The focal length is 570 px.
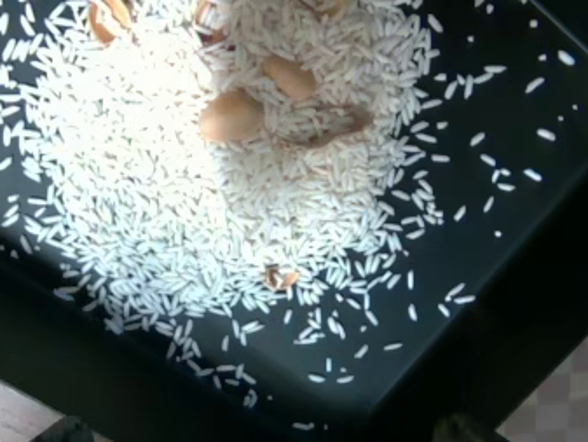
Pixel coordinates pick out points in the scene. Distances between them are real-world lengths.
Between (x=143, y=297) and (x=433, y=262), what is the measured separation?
10.0 centimetres

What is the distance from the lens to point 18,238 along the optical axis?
18.1 centimetres

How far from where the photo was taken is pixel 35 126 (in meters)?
0.17

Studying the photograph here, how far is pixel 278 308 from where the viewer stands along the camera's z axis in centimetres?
19.7

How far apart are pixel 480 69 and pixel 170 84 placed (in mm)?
95

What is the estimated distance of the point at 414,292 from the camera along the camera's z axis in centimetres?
20.1

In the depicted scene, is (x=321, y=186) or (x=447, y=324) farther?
(x=447, y=324)

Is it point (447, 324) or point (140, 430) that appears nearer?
point (140, 430)

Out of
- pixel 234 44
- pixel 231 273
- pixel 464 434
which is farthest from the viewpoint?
pixel 231 273

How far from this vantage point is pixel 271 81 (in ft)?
0.56

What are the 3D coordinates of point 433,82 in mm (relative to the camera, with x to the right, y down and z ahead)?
(43, -42, 180)

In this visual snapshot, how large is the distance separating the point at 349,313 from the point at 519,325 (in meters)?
0.06

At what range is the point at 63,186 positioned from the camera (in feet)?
0.58

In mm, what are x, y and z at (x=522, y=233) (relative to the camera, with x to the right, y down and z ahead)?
(78, 4, 198)

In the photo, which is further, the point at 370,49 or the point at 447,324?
the point at 447,324

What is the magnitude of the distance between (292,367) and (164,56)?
0.12 m

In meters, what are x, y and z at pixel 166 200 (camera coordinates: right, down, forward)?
(-0.041, -0.007, 0.180)

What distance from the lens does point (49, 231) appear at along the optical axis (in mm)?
181

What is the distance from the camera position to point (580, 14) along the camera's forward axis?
0.17 meters

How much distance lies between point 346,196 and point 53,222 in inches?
3.76

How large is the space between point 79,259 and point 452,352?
0.437 feet

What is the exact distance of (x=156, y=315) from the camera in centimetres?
19.3

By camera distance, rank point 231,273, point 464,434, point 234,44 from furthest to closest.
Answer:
point 231,273 > point 234,44 > point 464,434
